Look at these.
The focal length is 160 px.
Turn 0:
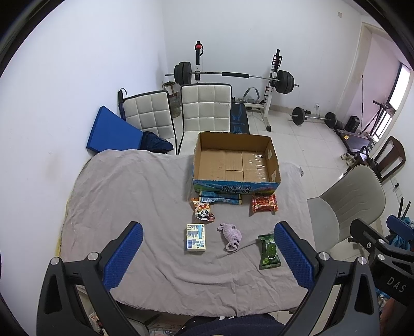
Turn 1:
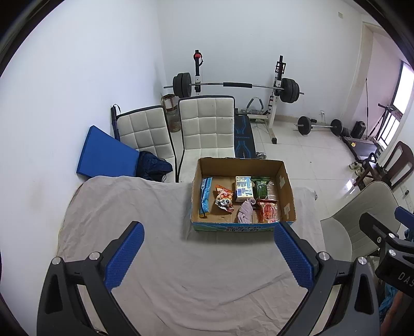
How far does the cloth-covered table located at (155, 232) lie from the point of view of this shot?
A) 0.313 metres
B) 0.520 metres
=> B)
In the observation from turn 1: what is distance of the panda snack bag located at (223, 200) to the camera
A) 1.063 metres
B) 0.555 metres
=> B)
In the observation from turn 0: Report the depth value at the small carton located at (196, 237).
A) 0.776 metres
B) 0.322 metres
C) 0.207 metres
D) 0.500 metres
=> D)
